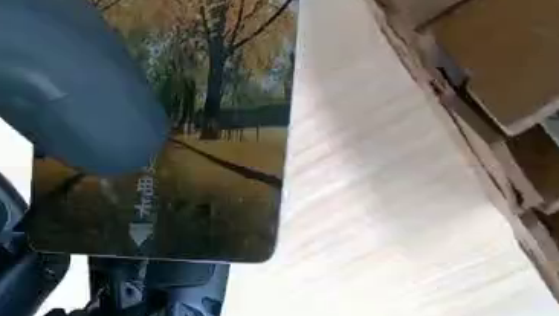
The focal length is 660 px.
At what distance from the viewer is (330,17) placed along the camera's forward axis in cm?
23.8

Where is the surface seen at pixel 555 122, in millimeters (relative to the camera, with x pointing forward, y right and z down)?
(182, 68, -8)

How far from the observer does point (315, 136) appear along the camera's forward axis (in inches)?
10.58

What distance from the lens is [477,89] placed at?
18.4 cm

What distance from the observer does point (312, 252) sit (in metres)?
0.31

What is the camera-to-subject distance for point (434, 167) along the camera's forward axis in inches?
11.62

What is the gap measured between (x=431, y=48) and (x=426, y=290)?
0.17m

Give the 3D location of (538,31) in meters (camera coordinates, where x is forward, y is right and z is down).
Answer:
(0.185, 0.064, -0.032)

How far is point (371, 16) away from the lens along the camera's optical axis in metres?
0.24

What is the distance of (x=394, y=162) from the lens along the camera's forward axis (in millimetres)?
288

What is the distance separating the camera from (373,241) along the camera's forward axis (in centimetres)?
31.5

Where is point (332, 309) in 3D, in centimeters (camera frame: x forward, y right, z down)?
(34.0, 2.6, 7.7)

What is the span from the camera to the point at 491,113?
0.578 feet
